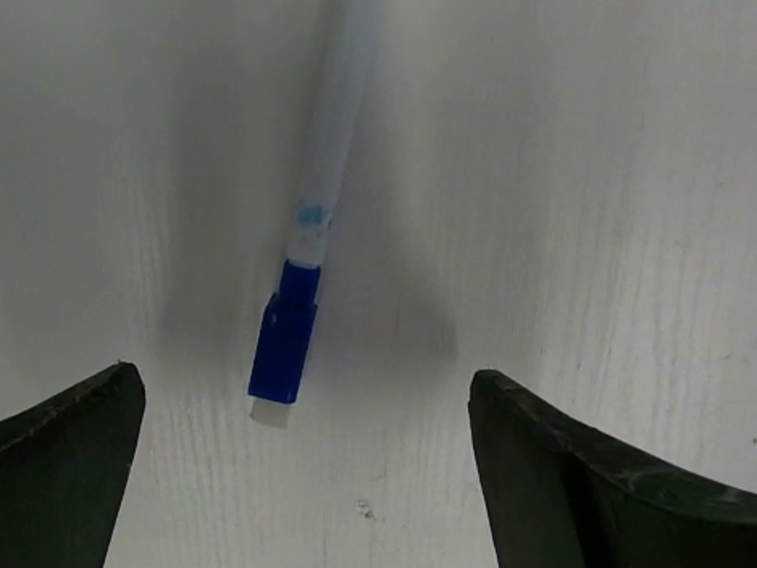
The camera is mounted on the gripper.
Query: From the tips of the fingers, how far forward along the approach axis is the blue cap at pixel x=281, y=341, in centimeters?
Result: 0.9 cm
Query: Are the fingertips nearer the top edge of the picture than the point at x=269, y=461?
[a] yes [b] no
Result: a
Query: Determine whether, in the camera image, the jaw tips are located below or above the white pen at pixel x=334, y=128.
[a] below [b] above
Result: a
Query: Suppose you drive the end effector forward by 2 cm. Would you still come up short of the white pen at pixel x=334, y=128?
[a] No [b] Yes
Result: b
